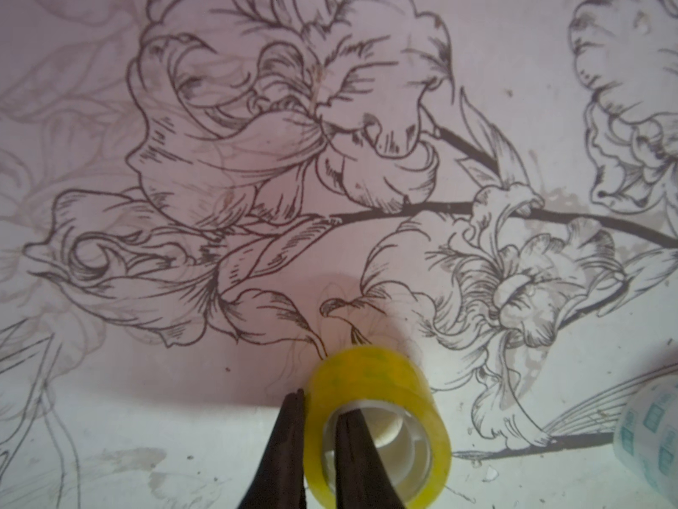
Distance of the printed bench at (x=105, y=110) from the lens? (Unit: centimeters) About 7.2 centimeters from the camera.
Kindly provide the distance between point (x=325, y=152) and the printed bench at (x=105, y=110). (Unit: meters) My estimate is 0.060 meters.
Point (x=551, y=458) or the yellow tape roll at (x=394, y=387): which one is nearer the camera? The nearer one is the yellow tape roll at (x=394, y=387).
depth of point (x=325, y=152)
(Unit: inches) Its depth is about 3.4 inches.
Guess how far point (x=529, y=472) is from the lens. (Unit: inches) 5.2 inches or so.
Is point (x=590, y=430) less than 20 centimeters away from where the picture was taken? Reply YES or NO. YES
